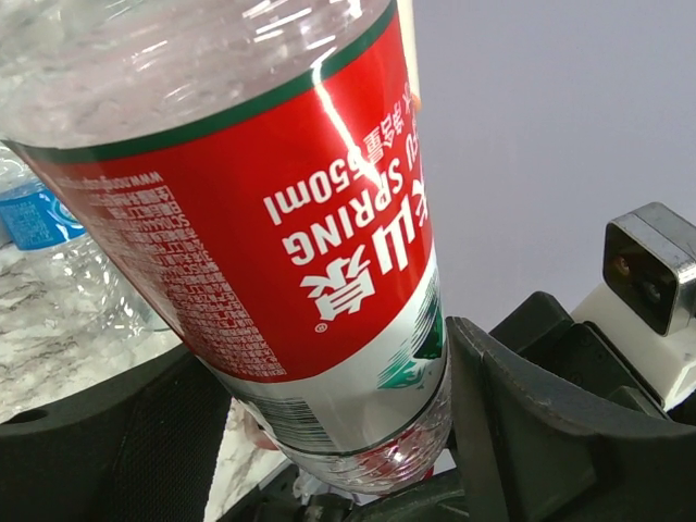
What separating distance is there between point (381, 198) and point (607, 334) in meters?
0.18

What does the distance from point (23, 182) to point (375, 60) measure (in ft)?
1.32

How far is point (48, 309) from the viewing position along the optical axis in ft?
1.27

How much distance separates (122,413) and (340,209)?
49 mm

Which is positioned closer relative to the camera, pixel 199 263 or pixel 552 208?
pixel 199 263

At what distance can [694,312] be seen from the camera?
180 mm

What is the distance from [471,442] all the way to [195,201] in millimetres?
87

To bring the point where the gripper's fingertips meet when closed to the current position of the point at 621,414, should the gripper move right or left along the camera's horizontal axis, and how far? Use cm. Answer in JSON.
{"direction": "right", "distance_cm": 4.6}

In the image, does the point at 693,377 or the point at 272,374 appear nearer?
the point at 272,374

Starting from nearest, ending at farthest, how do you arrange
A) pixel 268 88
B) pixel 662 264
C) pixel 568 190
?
pixel 268 88
pixel 662 264
pixel 568 190

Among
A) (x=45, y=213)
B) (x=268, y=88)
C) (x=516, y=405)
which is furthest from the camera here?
(x=45, y=213)

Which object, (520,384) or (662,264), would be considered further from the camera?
(662,264)

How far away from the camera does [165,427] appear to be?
0.298 ft

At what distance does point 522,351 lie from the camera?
21.3 centimetres

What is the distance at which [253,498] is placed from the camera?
2.031 ft

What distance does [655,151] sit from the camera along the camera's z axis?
2.139 ft

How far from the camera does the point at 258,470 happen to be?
2.087 feet

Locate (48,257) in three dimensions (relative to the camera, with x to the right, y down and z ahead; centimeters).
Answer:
(-24.3, -0.3, 38.8)

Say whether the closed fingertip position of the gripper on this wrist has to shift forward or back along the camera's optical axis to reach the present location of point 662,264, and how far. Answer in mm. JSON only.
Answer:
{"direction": "forward", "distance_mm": 23}

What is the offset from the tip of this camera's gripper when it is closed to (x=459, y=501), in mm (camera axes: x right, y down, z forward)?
(47, 75, 35)

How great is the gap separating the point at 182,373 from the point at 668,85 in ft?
2.52

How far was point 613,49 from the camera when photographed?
0.66m

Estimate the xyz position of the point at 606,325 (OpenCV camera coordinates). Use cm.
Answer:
(11.8, 3.0, 21.0)

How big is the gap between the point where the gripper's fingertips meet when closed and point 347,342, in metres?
0.06

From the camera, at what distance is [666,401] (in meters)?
0.18

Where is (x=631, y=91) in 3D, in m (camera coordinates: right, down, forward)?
(0.405, -0.242, 0.658)

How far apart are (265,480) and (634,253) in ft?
1.97
